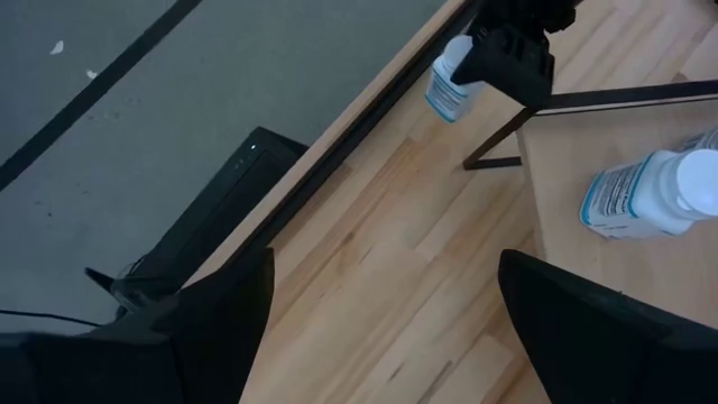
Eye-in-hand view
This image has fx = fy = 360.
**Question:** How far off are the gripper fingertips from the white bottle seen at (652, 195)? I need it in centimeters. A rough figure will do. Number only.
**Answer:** 19

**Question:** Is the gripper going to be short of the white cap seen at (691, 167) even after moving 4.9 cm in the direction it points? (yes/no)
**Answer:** yes

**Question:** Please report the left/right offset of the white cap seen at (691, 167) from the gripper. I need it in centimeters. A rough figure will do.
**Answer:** right 18

